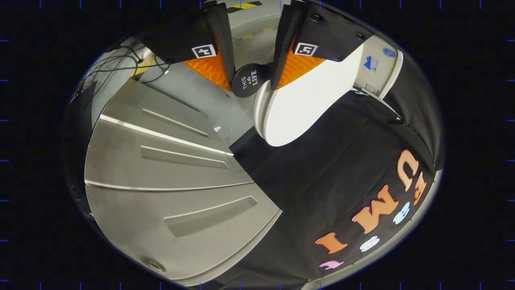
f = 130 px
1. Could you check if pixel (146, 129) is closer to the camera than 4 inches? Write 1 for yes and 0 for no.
0
